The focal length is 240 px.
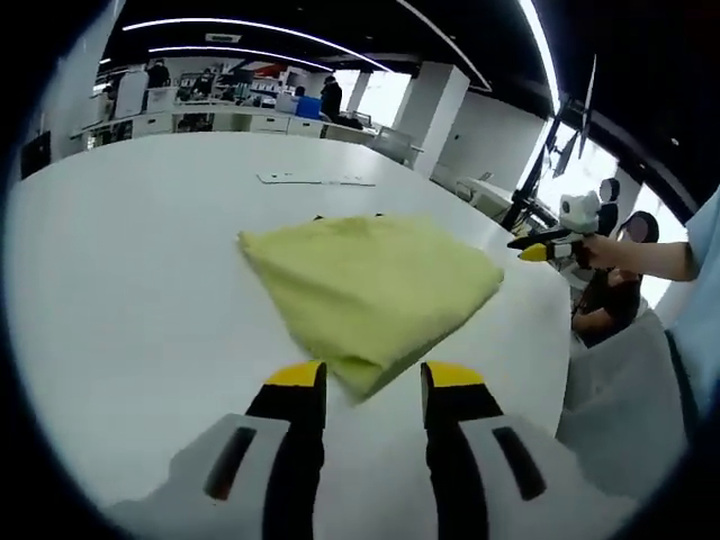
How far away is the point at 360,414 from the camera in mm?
138

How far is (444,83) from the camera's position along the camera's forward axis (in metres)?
3.221

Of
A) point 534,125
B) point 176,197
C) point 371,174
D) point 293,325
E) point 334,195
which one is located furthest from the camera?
point 534,125

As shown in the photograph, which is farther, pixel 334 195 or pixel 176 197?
pixel 334 195

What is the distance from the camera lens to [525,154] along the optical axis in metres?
3.594

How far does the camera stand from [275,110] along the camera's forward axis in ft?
7.353

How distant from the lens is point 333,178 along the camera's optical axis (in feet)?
1.726

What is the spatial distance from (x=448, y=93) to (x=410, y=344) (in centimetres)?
473.2

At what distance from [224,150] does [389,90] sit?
19.054 ft

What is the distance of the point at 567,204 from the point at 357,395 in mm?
433

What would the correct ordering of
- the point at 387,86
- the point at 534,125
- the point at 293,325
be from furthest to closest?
the point at 387,86 > the point at 534,125 > the point at 293,325

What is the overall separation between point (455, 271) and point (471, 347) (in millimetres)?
139

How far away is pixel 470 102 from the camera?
397.8cm

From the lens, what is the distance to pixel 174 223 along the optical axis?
8.68 inches

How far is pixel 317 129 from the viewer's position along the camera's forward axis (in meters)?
2.219

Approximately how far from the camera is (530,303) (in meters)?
0.361

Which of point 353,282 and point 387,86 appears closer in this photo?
point 353,282

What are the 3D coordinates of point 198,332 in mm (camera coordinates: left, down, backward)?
(131, 52, -140)

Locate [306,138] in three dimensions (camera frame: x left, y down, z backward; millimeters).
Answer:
(277, -540, -894)

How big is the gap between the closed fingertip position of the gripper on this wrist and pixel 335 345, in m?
0.055

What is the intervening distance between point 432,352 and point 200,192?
15.52 inches

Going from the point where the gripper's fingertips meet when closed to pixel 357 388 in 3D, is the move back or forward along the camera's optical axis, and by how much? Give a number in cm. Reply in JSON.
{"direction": "forward", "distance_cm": 2.7}

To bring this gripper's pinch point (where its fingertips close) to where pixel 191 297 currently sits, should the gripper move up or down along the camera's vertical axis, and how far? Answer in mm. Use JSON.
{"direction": "up", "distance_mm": 22}

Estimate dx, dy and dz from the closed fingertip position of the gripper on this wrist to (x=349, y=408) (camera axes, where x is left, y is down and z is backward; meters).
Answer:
(0.012, 0.048, -0.015)

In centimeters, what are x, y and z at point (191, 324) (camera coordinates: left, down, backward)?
(13.9, 4.7, -14.1)

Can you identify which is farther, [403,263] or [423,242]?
[423,242]

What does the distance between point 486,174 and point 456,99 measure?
201.0 cm
